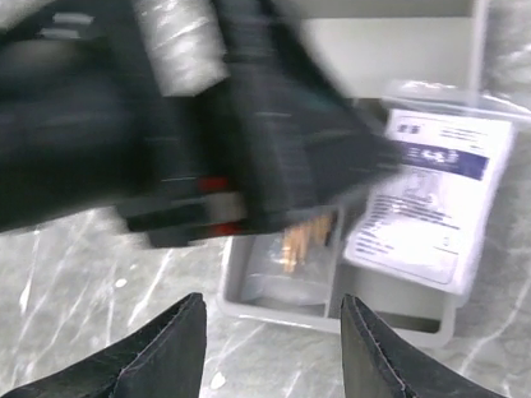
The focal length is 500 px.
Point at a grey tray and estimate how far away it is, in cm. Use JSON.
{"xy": [377, 29], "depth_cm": 35.9}
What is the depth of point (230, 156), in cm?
15.0
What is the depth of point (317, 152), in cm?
17.2
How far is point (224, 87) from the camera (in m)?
0.143
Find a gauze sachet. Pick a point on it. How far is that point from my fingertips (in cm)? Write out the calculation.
Where the fingertips would meet: at (271, 306), depth ~ 14.9 cm
Gauze sachet: at (420, 230), depth ~ 26.9 cm
Ahead = object depth - fingertip depth = 26.9 - 14.9 = 12.0 cm
Right of the fingertips ~ 7.6 cm
Down from the fingertips ~ -2.6 cm
Straight-line distance = sqrt(ahead**2 + right**2 + down**2) = sqrt(12.0**2 + 7.6**2 + (-2.6)**2) = 14.4 cm
